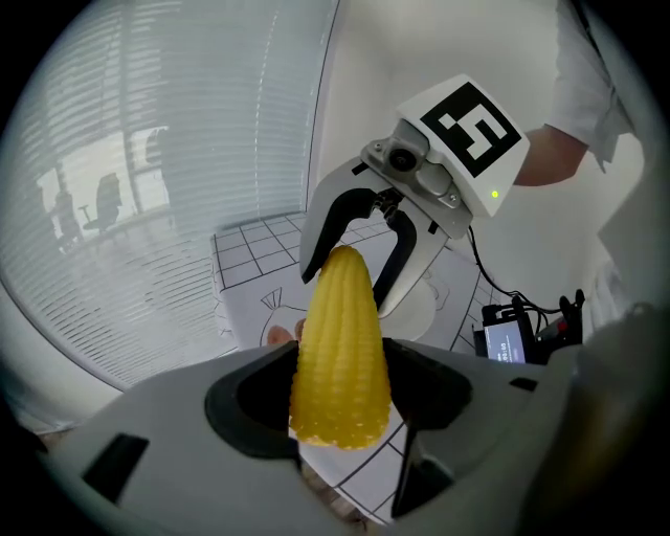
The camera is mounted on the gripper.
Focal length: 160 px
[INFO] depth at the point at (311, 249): 12.3 centimetres.
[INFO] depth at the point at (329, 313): 9.1 centimetres.
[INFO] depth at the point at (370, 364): 6.7 centimetres.
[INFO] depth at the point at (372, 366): 6.6 centimetres.
